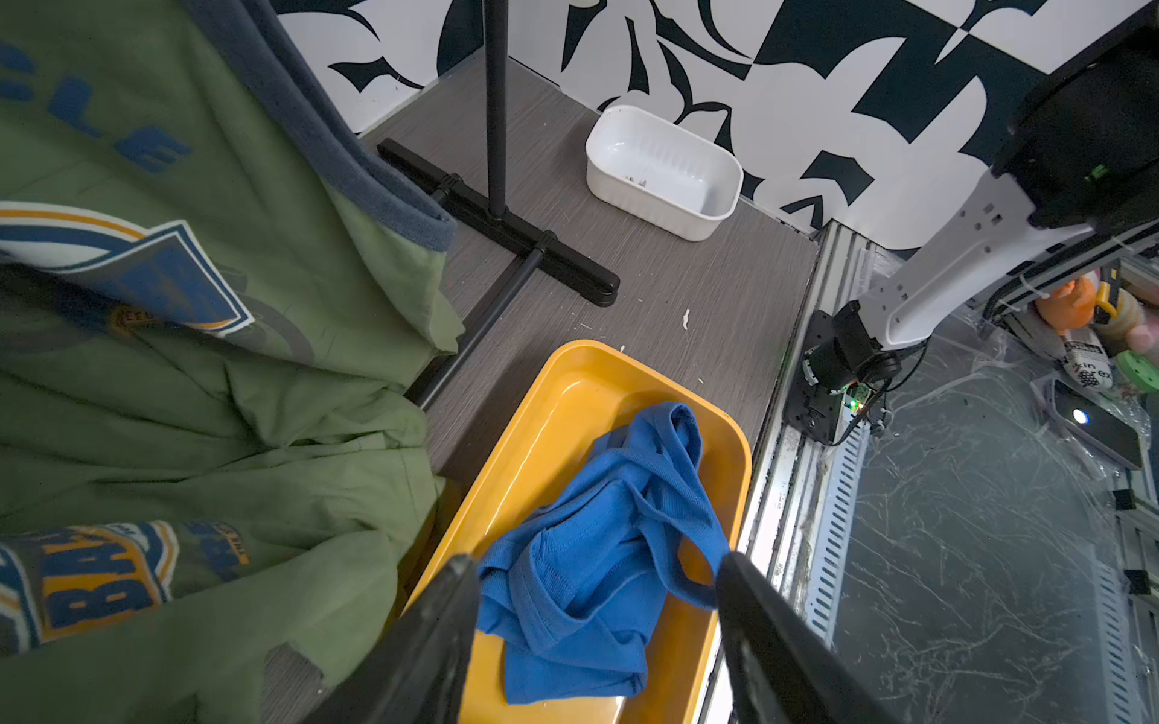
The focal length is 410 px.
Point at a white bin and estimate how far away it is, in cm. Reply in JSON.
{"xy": [664, 172], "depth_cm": 71.5}
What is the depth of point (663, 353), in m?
0.564
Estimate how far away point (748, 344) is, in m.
0.600
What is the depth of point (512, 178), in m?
0.643
